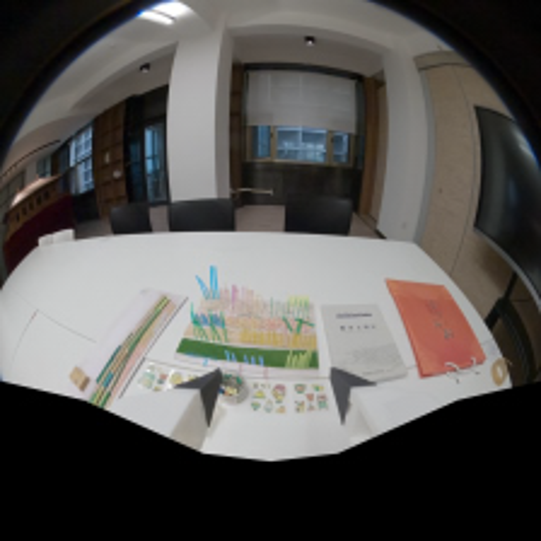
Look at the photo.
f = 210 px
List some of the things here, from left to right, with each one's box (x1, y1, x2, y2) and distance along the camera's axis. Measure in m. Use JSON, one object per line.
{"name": "black chair", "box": [109, 203, 152, 234], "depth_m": 1.495}
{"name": "sticker sheet", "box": [135, 362, 205, 391], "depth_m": 0.351}
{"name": "black chair", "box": [169, 198, 234, 232], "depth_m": 1.326}
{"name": "clear round container", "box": [220, 374, 249, 406], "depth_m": 0.347}
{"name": "sticker sheet", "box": [249, 379, 331, 415], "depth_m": 0.338}
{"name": "black chair", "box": [285, 196, 353, 237], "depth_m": 1.386}

